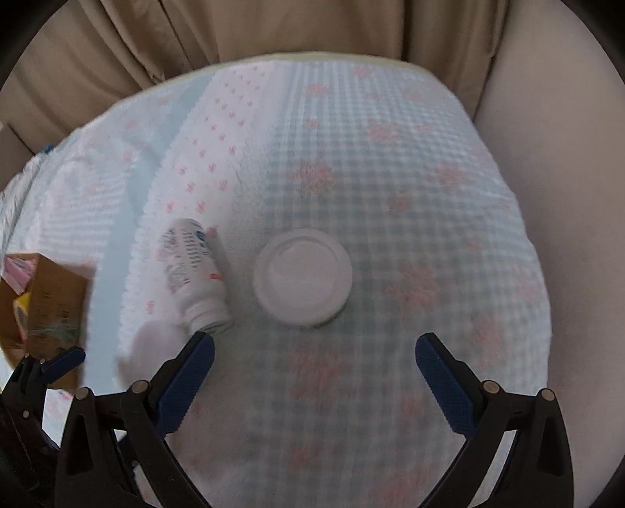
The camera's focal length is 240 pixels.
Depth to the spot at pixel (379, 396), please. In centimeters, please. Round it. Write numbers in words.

Sixteen centimetres

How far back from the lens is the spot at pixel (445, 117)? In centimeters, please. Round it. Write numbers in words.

Twenty-seven centimetres

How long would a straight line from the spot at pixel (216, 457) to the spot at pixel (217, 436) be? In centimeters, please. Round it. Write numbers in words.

Two centimetres

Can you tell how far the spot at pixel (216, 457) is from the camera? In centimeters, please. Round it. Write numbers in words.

Fifteen centimetres

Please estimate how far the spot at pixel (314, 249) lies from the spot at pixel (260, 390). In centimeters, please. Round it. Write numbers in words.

Twelve centimetres

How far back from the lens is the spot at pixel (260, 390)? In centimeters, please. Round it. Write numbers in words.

Seventeen centimetres

